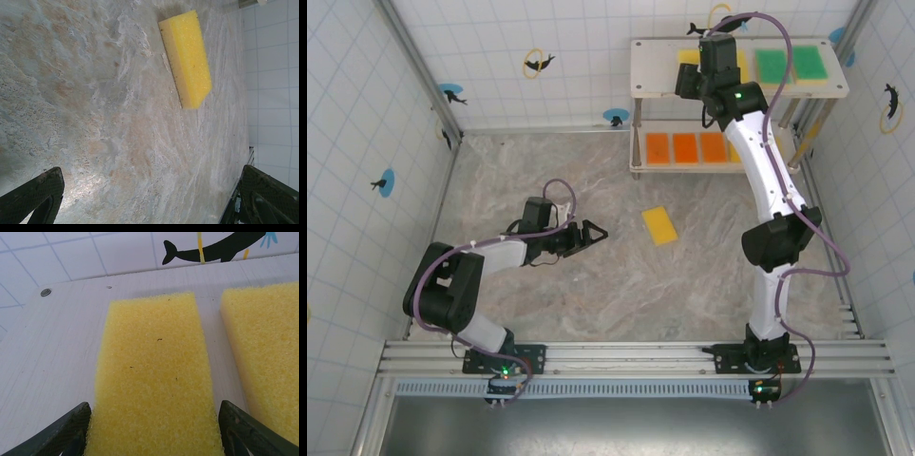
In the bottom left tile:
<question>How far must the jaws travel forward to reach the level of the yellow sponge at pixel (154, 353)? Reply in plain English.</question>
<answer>Looking down the gripper's axis, the fingertips are behind the yellow sponge at pixel (154, 353) by 2.6 cm.</answer>
